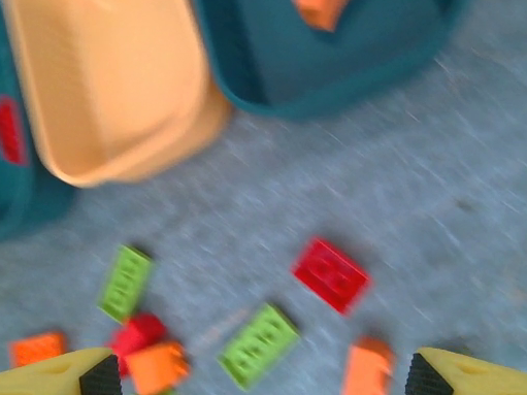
gripper to the orange tub at pixel x=125, y=101: go left or go right?
(a) left
(b) right
(a)
What distance is the orange lego at pixel x=370, y=364 from the robot's fingertips?
(a) 34.1cm
(b) 18.2cm
(b)
Does the orange brick at pixel x=28, y=351 lie on the left-hand or right-hand side of the gripper?
(a) right
(b) left
(b)
Give the along-axis distance from the fingertip plane to the orange tub at pixel x=125, y=101.
(a) 31.9cm
(b) 15.6cm
(c) 7.6cm
(a)
How far should the end effector advance along its axis to be level with the orange brick at pixel x=28, y=351?
(a) 10.7cm
(b) 49.6cm
(c) 106.8cm
(d) 23.0cm
(d)
Measured only along the gripper's pointing direction, how far away from the fingertips is the lime green lego at pixel x=264, y=340?
(a) 16.2cm
(b) 23.8cm
(c) 7.6cm
(d) 11.1cm
(a)
Is the orange tub at pixel x=125, y=101 higher or lower than the gripper's aim point in the wrist camera, and by what distance?
0.2cm up
